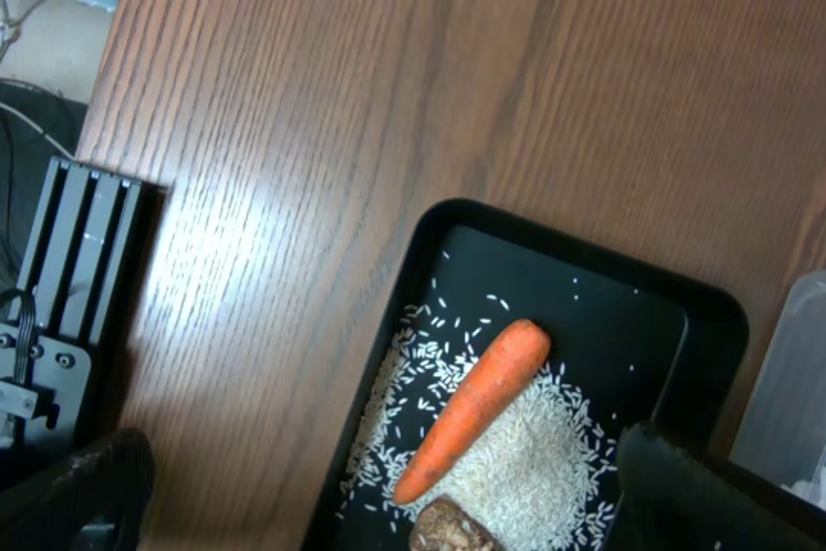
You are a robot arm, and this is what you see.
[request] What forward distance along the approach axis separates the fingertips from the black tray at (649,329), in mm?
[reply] 184 mm
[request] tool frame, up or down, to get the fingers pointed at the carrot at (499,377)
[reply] down
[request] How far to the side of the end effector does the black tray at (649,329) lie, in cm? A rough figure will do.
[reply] right 16 cm
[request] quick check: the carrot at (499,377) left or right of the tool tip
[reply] right
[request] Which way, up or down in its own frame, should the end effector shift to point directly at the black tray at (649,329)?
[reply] down
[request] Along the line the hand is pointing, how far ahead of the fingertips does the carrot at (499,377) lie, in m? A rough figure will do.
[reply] 0.16 m
